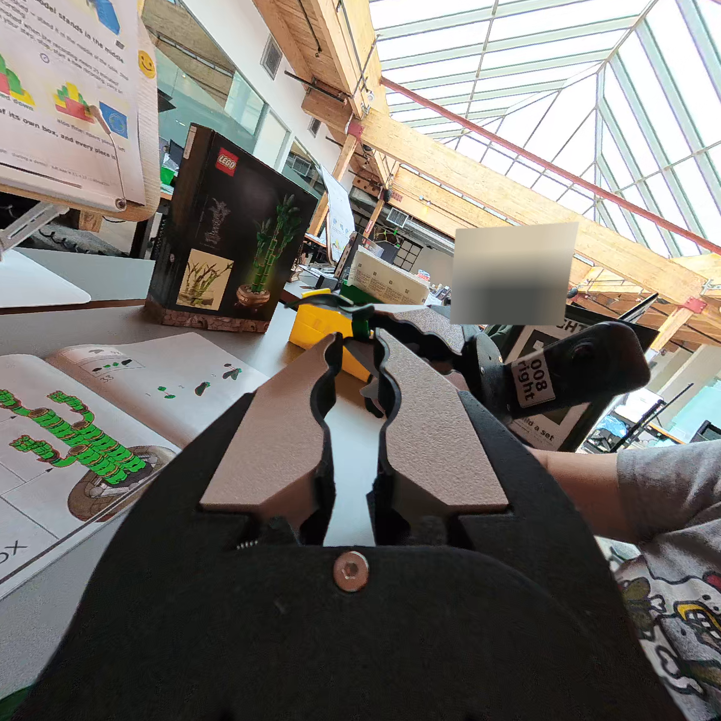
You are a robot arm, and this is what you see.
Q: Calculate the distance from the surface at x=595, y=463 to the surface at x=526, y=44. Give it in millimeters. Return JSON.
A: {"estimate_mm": 7383}
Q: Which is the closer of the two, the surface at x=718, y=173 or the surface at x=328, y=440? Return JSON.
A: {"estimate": "surface at x=328, y=440"}
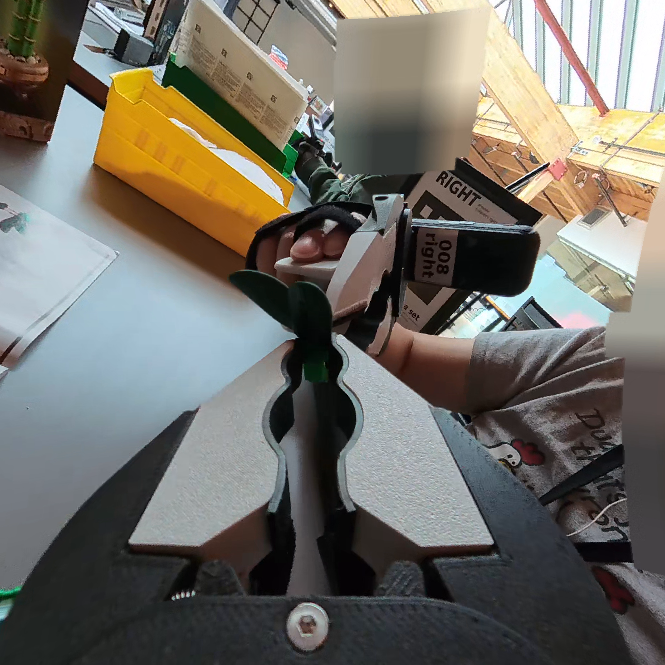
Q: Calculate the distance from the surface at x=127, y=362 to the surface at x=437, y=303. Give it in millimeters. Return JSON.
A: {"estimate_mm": 561}
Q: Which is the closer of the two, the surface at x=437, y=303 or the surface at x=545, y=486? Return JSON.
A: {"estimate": "surface at x=545, y=486"}
